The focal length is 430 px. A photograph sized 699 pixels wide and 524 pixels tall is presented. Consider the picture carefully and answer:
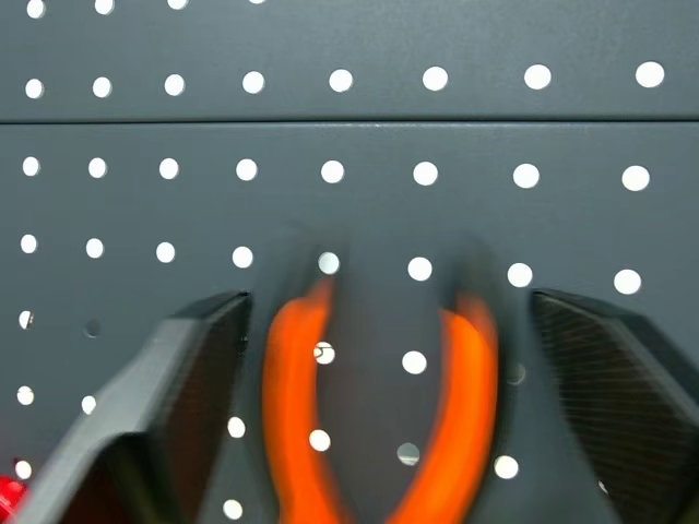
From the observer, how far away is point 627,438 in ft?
0.224

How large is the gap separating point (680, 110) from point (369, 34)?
0.078 m

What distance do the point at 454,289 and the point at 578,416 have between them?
0.037 m

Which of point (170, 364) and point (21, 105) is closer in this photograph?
point (170, 364)

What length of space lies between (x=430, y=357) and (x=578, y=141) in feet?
0.209

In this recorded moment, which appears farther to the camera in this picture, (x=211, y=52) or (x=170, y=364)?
(x=211, y=52)

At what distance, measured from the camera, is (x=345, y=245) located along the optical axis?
111 mm

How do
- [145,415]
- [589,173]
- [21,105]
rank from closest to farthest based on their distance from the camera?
[145,415] → [589,173] → [21,105]

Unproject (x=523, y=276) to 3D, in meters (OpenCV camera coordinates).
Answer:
(0.043, 0.004, 0.103)

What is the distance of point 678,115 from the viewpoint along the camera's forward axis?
0.100 metres

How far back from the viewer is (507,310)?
0.103 metres

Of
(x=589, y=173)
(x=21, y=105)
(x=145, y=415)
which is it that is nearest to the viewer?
(x=145, y=415)

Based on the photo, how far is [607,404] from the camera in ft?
0.239

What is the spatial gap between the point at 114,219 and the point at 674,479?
136mm

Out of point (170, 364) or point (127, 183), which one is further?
point (127, 183)

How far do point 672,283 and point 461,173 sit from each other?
5.5cm

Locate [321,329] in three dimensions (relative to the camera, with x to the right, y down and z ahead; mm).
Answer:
(-6, 17, 109)

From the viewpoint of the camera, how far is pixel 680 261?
99 mm

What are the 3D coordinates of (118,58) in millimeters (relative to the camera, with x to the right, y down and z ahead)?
(-68, -61, 126)

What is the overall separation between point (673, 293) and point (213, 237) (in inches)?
4.52

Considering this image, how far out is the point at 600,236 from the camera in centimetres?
10.2

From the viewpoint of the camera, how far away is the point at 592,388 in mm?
77

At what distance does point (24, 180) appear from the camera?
0.421ft
